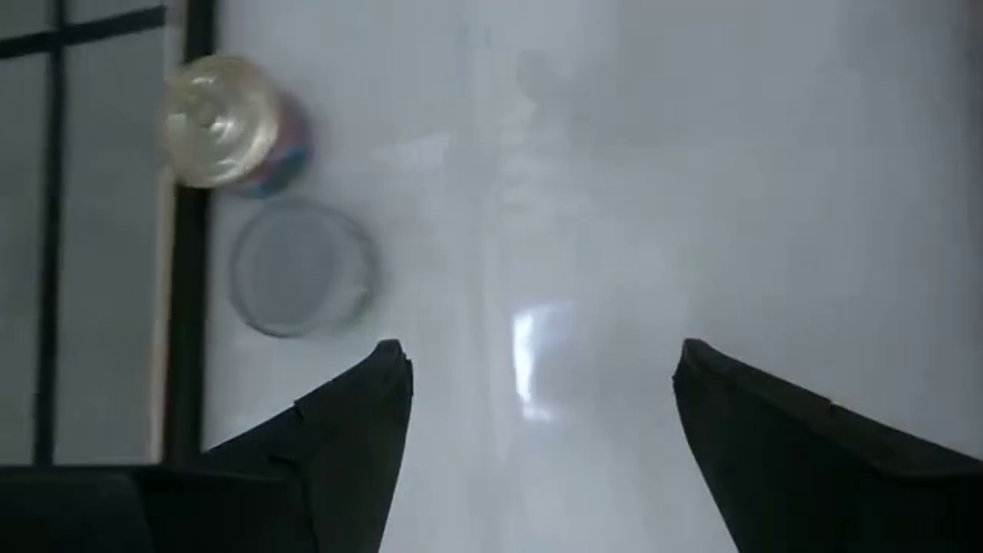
tool tip to the silver-lidded can at (x=225, y=126) along axis	8.6in
EE vertical move in image to aim at the silver-lidded can at (x=225, y=126)	up
the silver-lidded can at (x=225, y=126) left-right relation to gripper	left
